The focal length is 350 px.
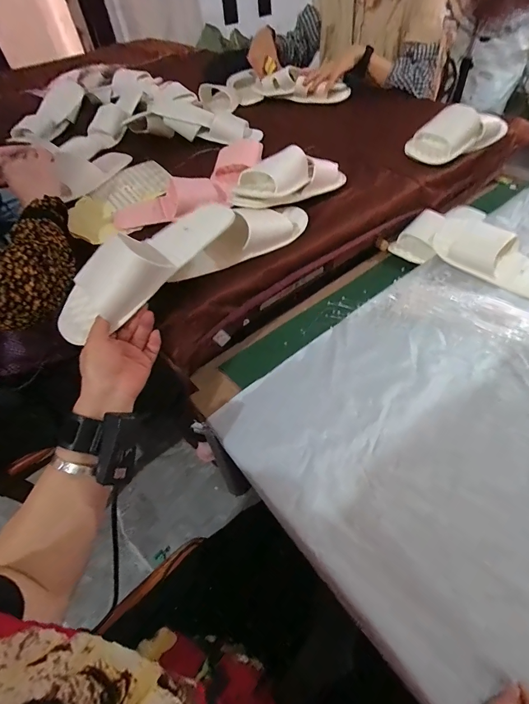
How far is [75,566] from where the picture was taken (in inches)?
14.00

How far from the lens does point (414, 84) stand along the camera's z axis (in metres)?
0.97

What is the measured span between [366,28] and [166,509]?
1531mm

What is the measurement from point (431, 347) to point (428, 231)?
0.844 feet

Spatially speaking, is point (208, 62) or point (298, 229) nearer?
point (298, 229)

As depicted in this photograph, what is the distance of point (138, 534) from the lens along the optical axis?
3.388 feet

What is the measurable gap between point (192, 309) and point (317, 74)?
0.86 metres

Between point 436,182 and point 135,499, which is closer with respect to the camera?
point 436,182

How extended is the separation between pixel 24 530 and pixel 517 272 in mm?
786

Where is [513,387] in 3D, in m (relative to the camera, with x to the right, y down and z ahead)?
(0.349, 0.050, 0.494)

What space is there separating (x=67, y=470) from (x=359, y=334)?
17.26 inches

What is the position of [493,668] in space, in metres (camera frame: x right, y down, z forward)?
(0.203, 0.281, 0.313)

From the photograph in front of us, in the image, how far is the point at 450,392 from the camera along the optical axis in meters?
0.50

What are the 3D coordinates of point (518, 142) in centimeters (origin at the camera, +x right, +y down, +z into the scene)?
(58.4, -48.2, 81.2)

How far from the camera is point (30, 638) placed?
0.646 feet

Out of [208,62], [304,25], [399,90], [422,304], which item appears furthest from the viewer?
[208,62]

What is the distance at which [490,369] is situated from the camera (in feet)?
1.71

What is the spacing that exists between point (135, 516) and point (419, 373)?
36.66 inches

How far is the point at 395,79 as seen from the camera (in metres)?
0.96

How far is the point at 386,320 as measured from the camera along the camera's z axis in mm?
581

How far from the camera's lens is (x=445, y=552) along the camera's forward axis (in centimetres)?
37.4

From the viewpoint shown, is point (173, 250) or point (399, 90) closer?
point (173, 250)

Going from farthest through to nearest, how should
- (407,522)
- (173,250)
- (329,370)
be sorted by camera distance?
(329,370), (173,250), (407,522)
